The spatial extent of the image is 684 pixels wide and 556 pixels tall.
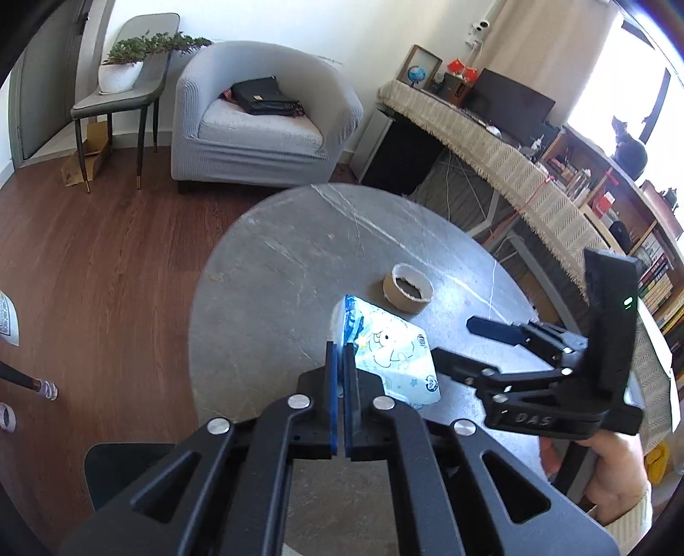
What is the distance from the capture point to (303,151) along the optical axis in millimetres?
914

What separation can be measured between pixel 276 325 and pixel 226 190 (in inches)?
42.85

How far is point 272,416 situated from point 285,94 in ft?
4.486

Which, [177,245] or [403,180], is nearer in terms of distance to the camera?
[177,245]

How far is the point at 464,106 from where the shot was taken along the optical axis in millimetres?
1290

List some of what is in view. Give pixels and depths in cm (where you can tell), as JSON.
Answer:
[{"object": "tape roll", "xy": [407, 288]}, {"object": "cloth-covered desk", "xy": [492, 146], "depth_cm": 81.7}, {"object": "round grey stone table", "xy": [274, 274], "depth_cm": 21.2}]

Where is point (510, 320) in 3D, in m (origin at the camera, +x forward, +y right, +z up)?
(0.314, 0.242, -0.052)

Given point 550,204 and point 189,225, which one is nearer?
point 550,204

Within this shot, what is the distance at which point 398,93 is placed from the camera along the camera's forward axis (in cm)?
122.7

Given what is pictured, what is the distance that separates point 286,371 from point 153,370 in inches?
23.48

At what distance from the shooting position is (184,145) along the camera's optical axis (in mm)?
725

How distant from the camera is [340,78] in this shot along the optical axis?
35.60 inches

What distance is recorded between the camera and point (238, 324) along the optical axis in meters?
0.172

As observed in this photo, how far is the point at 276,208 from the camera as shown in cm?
26.7

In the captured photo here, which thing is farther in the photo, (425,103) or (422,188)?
(422,188)

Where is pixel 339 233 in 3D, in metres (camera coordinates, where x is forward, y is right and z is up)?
(0.280, 0.000, 0.053)

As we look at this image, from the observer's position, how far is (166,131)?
1.066 metres

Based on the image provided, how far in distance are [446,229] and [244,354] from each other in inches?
14.47
